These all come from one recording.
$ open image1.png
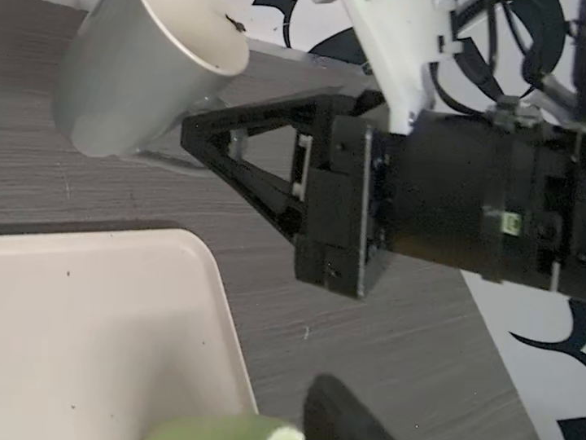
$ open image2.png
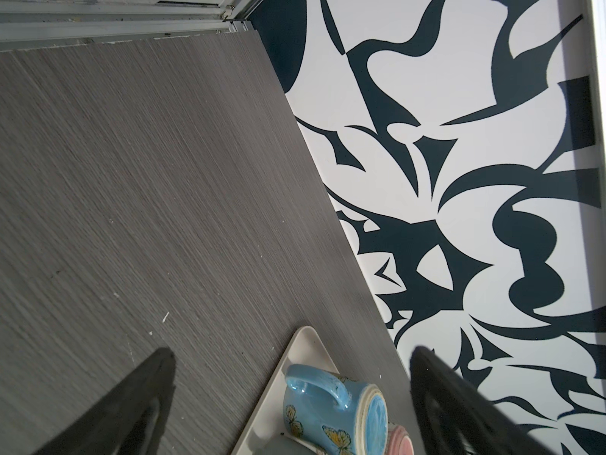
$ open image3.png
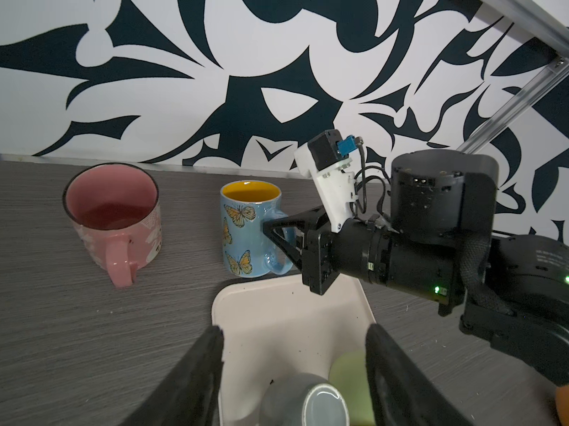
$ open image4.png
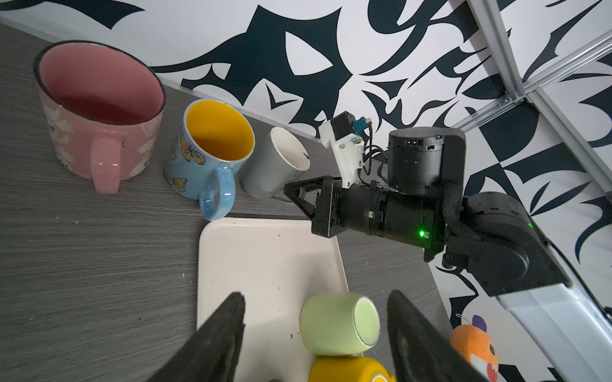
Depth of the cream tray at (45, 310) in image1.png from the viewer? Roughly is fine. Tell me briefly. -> I'd estimate 357 millimetres.
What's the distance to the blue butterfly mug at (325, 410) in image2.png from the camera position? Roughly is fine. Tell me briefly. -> Depth: 315 millimetres.
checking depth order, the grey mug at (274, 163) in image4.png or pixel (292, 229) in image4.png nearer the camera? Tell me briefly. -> Going with the grey mug at (274, 163) in image4.png.
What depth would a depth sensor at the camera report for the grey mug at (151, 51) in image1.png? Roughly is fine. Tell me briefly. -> The depth is 236 millimetres.
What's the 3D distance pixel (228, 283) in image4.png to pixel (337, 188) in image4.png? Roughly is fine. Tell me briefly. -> 194 millimetres
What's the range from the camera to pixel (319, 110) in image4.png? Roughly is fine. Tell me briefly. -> Around 552 millimetres.
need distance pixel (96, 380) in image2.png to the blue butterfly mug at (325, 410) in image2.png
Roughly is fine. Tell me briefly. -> Approximately 243 millimetres.
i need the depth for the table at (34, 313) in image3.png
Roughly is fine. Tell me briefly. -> Close to 282 millimetres.
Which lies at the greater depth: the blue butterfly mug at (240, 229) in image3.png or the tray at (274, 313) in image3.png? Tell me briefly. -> The tray is further.
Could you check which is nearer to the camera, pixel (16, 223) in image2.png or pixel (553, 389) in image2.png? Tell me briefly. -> Pixel (16, 223) in image2.png is closer.
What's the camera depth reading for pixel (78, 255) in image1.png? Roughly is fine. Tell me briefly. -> Maybe 390 millimetres.
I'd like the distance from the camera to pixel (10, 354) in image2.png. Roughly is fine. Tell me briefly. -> Approximately 163 millimetres.
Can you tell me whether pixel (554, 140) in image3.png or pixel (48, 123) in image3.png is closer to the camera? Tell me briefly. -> Pixel (48, 123) in image3.png is closer.
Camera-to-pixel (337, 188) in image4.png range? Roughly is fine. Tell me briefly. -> I'd estimate 267 millimetres.
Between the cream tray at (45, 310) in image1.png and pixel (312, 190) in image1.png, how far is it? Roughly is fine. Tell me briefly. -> Straight line: 228 millimetres.
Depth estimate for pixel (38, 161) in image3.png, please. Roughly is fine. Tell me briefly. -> 389 millimetres.
